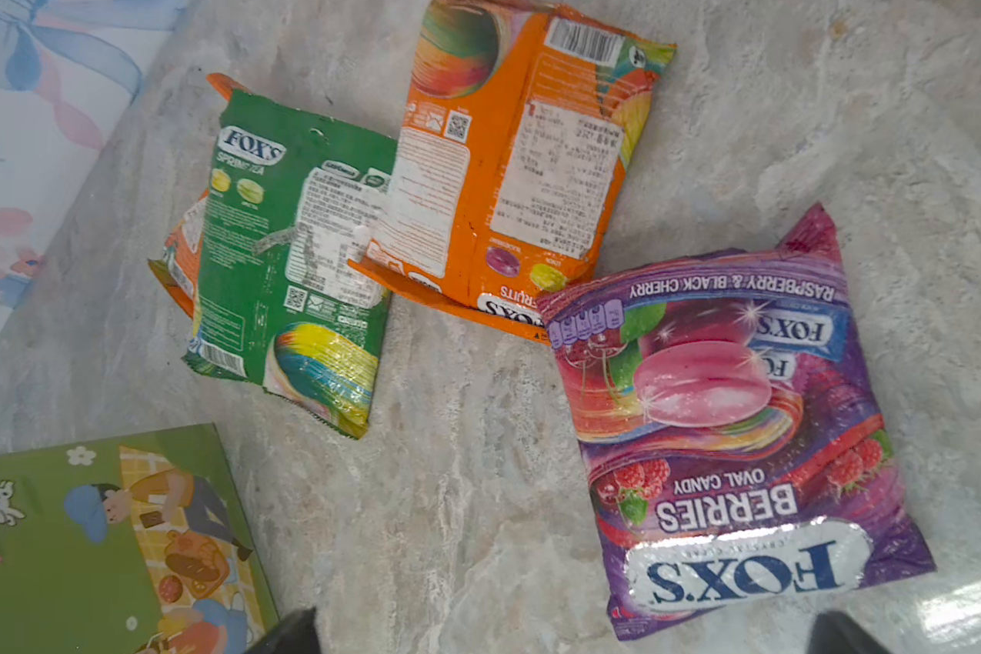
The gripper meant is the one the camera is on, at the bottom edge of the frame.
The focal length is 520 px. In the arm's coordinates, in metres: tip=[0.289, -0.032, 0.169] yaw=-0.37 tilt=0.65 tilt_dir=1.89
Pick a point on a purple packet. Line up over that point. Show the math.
Purple packet: at (736, 449)
Where the gripper would land: (697, 485)
Offset right in the picture ≈ 0.015 m
Offset up in the picture ≈ 0.014 m
Picture right, in the arm's axes = (cos(yaw), sin(yaw)) = (cos(-0.37), sin(-0.37)) = (0.932, -0.362)
Picture up, in the arm's axes = (-sin(yaw), cos(yaw)) = (0.362, 0.932)
Move = offset right · picture right + offset up · picture up = 0.015 · (0.932, -0.362) + 0.014 · (0.362, 0.932) = (0.019, 0.008) m
Target = tip + move = (0.289, -0.032) + (0.019, 0.008) = (0.308, -0.024) m
Distance to move = √(0.019² + 0.008²) = 0.021 m
Lined up already (within 0.02 m)? 0.021 ≥ 0.02, so no
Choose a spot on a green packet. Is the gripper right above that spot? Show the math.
Green packet: at (290, 315)
Where the gripper would land: (697, 485)
Offset right in the picture ≈ -0.235 m
Offset up in the picture ≈ 0.073 m
Picture right, in the arm's axes = (cos(yaw), sin(yaw)) = (cos(-0.37), sin(-0.37)) = (0.932, -0.362)
Picture up, in the arm's axes = (-sin(yaw), cos(yaw)) = (0.362, 0.932)
Move = offset right · picture right + offset up · picture up = -0.235 · (0.932, -0.362) + 0.073 · (0.362, 0.932) = (-0.193, 0.153) m
Target = tip + move = (0.289, -0.032) + (-0.193, 0.153) = (0.096, 0.121) m
Distance to move = √((-0.193)² + 0.153²) = 0.246 m
Lined up (within 0.02 m)? 0.246 ≥ 0.02, so no
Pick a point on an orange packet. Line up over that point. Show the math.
Orange packet: at (531, 84)
Where the gripper would land: (697, 485)
Offset right in the picture ≈ -0.075 m
Offset up in the picture ≈ 0.168 m
Picture right, in the arm's axes = (cos(yaw), sin(yaw)) = (cos(-0.37), sin(-0.37)) = (0.932, -0.362)
Picture up, in the arm's axes = (-sin(yaw), cos(yaw)) = (0.362, 0.932)
Move = offset right · picture right + offset up · picture up = -0.075 · (0.932, -0.362) + 0.168 · (0.362, 0.932) = (-0.009, 0.184) m
Target = tip + move = (0.289, -0.032) + (-0.009, 0.184) = (0.280, 0.152) m
Distance to move = √((-0.009)² + 0.184²) = 0.184 m
Lined up already (within 0.02 m)? 0.184 ≥ 0.02, so no
